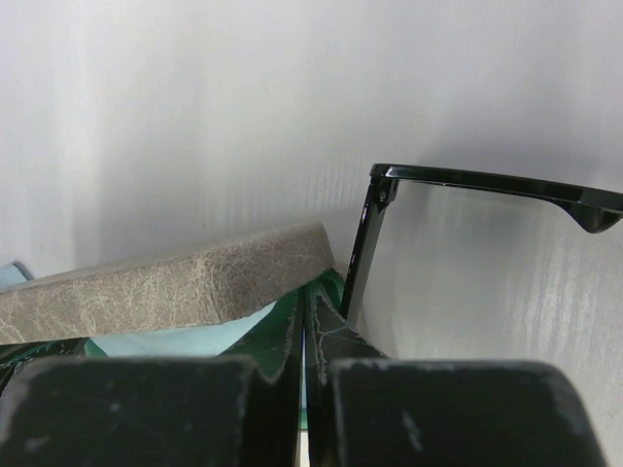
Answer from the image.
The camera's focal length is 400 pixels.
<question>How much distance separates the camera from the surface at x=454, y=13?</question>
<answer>approx. 13.7cm</answer>
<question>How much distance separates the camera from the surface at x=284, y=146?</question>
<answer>approx. 16.9cm</answer>
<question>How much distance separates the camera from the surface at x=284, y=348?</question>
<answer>approx. 8.3cm</answer>
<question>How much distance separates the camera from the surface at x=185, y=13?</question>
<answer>approx. 18.0cm</answer>
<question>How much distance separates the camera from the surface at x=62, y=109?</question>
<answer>approx. 22.0cm</answer>
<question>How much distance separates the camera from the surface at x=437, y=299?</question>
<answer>approx. 15.2cm</answer>
